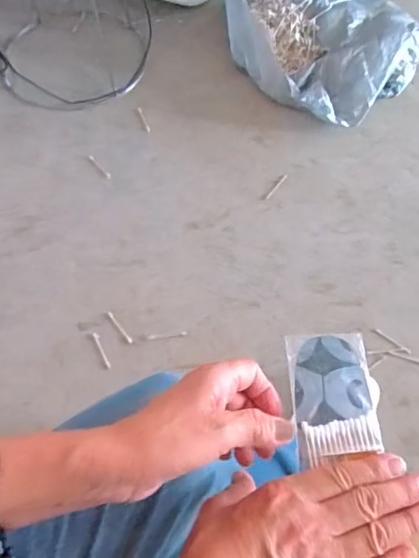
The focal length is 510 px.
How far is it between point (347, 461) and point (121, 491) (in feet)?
0.510

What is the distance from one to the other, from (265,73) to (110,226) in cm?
53.0

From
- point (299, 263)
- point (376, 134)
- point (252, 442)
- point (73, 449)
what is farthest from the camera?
point (376, 134)

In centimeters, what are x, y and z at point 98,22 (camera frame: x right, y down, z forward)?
(-31.7, -73.7, 142.7)

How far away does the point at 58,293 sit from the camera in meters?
0.996

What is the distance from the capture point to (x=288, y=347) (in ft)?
1.385

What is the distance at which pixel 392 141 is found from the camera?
3.730 feet

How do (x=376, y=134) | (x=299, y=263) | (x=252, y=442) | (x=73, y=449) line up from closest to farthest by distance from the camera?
(x=73, y=449) → (x=252, y=442) → (x=299, y=263) → (x=376, y=134)

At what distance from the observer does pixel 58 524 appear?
372mm

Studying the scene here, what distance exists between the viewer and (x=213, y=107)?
3.904ft

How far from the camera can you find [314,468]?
0.367m

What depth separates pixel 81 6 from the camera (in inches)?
55.97

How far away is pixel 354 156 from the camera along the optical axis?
1119mm

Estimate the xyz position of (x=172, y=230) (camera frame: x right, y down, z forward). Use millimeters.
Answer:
(-75, -102, 1060)

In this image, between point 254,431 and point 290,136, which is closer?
point 254,431

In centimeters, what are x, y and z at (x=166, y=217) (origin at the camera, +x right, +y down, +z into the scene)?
(-9.0, -13.1, 107.6)

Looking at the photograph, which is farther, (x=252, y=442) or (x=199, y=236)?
(x=199, y=236)

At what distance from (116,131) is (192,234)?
0.334 meters

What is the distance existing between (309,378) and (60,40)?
1.314 metres

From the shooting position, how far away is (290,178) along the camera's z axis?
43.43 inches

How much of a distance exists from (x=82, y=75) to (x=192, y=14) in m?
0.339

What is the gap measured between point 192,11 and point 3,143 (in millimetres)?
604

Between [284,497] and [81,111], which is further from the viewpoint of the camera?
[81,111]
